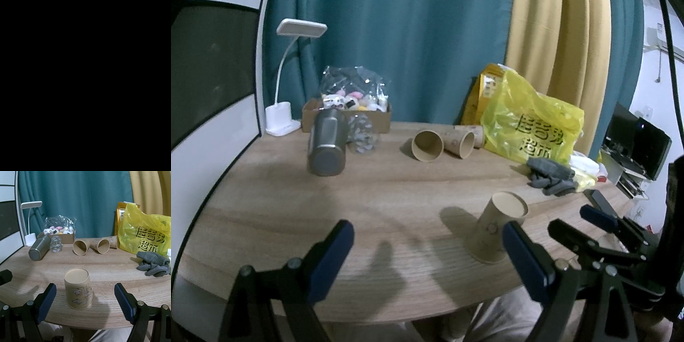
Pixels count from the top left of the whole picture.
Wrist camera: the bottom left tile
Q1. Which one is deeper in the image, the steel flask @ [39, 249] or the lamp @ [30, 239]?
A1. lamp

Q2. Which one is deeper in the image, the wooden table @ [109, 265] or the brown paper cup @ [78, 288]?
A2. wooden table

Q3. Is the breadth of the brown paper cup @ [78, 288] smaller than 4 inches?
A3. yes

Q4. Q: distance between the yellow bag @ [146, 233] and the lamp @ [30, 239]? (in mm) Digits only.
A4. 736

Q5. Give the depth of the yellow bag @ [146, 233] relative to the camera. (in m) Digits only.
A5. 0.375

